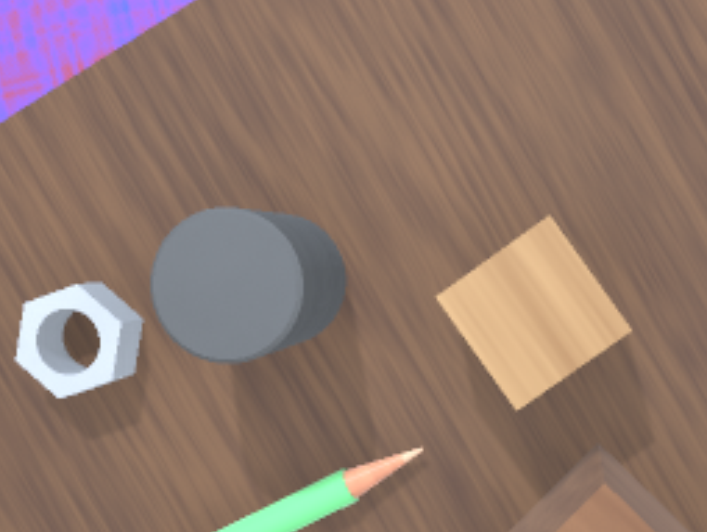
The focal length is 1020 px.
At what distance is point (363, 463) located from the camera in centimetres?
33.1

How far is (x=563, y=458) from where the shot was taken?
31.8 cm

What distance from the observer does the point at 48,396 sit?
35.3 centimetres

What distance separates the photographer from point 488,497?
0.323m

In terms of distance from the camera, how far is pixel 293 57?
33.3 centimetres

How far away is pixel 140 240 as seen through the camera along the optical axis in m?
0.345

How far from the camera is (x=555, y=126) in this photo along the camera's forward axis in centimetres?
31.7
